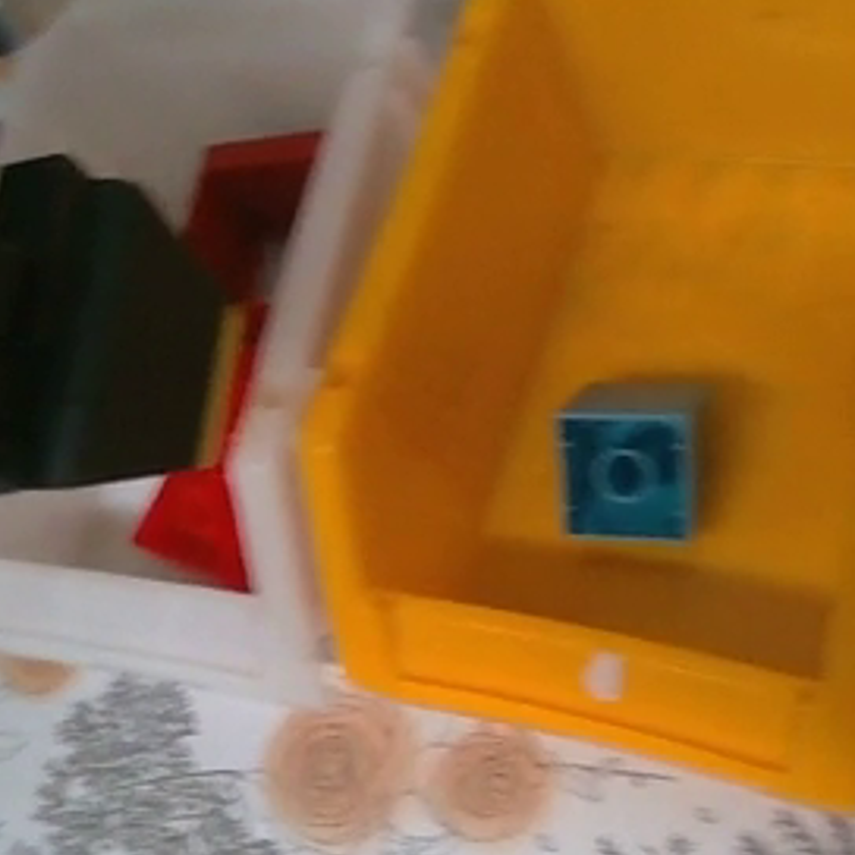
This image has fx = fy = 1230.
**Would it be a mistake to say the yellow-orange plastic bin near 699,165 is smaller than the small blue studded plastic brick near 627,432?**
yes

**When grasped by the same hand, would the small blue studded plastic brick near 627,432 stick out further from the fingers than the yellow-orange plastic bin near 699,165?**
no

